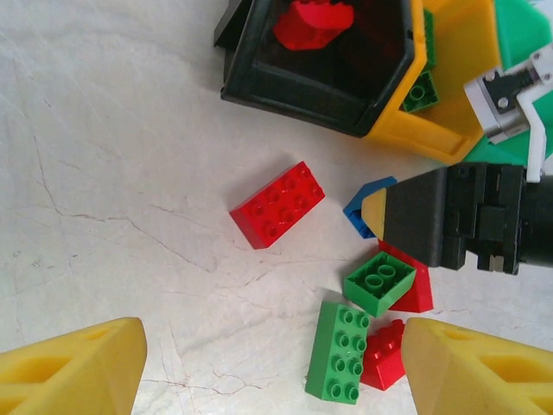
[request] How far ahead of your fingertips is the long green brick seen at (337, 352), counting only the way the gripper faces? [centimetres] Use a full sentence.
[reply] In the pointing direction, the distance still to close between the jaws and the long green brick seen at (337, 352) is 9.8 centimetres.
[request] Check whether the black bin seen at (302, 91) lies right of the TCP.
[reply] yes
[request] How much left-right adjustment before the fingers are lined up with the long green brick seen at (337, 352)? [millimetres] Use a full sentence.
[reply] The side-to-side move that centers the gripper on the long green brick seen at (337, 352) is 45 millimetres to the right.
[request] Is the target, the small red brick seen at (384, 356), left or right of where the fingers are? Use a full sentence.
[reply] To bring the tool in line with the small red brick seen at (384, 356), nudge it right.
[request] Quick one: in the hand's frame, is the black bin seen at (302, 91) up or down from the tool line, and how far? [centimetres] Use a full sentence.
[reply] The TCP, moving up or down in the gripper frame to center on the black bin seen at (302, 91), needs to go 4.3 centimetres up.
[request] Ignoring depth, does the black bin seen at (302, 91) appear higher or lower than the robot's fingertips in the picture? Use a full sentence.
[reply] The black bin seen at (302, 91) is higher in the picture.
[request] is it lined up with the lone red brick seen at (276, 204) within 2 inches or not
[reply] yes
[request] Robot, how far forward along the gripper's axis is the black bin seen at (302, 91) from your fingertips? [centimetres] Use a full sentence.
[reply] Along where the gripper points, the separation between its tips and the black bin seen at (302, 91) is 17.0 centimetres.
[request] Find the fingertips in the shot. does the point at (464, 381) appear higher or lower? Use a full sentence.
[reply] The point at (464, 381) is lower in the shot.
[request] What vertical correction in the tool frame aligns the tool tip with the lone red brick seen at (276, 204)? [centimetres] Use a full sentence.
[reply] The gripper's vertical error to the lone red brick seen at (276, 204), expressed in its own frame, is 2.4 centimetres down.
